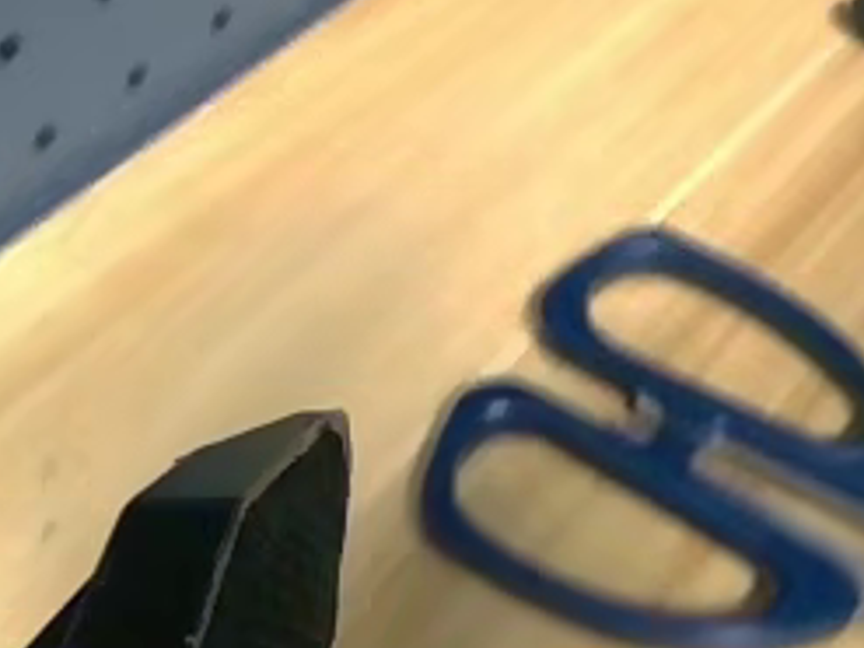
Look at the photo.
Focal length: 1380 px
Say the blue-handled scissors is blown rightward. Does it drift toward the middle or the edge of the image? The edge
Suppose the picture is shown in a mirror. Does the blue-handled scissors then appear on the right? No
